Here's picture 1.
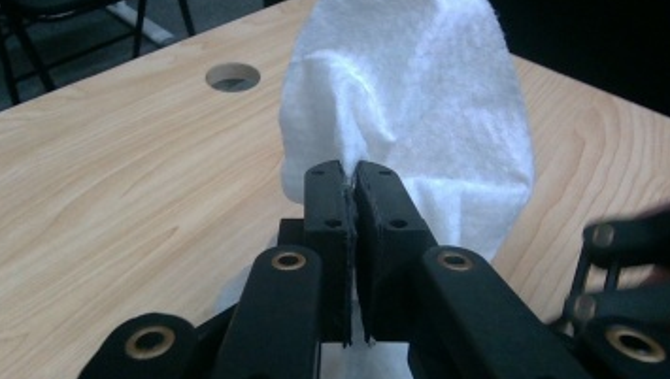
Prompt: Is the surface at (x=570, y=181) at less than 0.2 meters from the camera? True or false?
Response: False.

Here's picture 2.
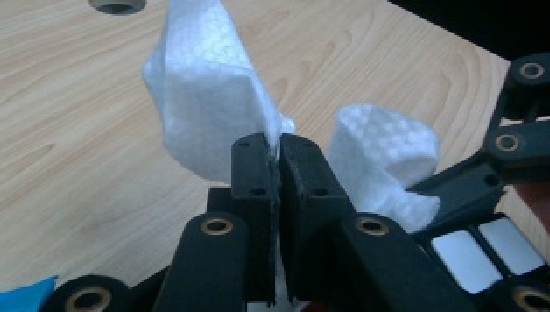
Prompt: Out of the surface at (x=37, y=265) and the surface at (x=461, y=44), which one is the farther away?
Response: surface at (x=461, y=44)

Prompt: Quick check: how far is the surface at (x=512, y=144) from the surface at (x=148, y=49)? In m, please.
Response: 0.260

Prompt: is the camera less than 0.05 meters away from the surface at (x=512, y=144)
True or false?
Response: False.

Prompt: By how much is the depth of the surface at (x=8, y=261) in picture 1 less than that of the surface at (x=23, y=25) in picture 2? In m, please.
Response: 0.053

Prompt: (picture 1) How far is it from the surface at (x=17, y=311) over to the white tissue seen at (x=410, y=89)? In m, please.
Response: 0.224

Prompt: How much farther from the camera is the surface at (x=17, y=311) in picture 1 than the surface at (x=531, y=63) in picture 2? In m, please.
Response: 0.095

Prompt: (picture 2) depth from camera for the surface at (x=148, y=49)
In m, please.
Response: 0.290

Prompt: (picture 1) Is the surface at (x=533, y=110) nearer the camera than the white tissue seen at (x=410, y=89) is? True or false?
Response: False.

